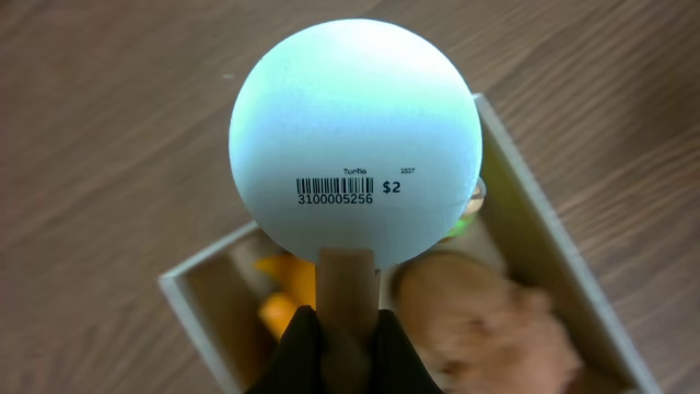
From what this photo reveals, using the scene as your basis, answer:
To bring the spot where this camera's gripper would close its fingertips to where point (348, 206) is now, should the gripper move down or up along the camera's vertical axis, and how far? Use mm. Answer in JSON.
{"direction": "up", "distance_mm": 32}

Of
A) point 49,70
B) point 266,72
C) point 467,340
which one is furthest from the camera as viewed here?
point 49,70

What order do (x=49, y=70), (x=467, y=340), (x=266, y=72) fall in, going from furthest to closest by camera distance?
(x=49, y=70) → (x=467, y=340) → (x=266, y=72)

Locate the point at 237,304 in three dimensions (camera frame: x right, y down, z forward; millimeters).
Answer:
(-76, 71, 237)

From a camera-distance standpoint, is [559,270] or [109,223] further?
[109,223]

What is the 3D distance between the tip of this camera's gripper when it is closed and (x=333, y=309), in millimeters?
22

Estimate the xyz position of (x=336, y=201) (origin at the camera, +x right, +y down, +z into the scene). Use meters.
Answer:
(-0.003, 0.001, 0.071)

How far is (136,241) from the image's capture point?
27.6 centimetres

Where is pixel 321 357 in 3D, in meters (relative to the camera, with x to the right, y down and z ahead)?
(-0.007, 0.035, 0.078)

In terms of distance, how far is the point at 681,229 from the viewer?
285 mm

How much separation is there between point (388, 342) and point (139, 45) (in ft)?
1.005

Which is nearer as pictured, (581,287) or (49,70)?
(581,287)

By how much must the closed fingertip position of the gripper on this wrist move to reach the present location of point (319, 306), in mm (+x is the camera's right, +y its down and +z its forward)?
(-6, -10, -17)

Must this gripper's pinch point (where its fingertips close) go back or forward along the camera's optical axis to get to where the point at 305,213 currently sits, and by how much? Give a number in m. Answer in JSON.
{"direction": "back", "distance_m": 0.023}

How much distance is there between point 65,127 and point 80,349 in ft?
0.571

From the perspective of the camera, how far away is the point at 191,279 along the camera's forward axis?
19.4cm

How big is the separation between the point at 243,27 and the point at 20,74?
0.177 metres

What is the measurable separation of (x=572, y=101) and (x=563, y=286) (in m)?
0.161

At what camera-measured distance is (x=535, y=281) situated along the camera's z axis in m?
0.243

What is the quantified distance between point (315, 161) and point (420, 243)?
27 mm

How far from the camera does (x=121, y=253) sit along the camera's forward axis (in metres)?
0.276

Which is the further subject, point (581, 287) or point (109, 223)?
point (109, 223)

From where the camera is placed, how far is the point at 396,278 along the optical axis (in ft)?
0.893

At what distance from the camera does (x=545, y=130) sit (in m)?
0.283

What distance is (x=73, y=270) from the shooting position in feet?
0.902

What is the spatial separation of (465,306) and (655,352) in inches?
8.67

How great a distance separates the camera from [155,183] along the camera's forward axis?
276mm
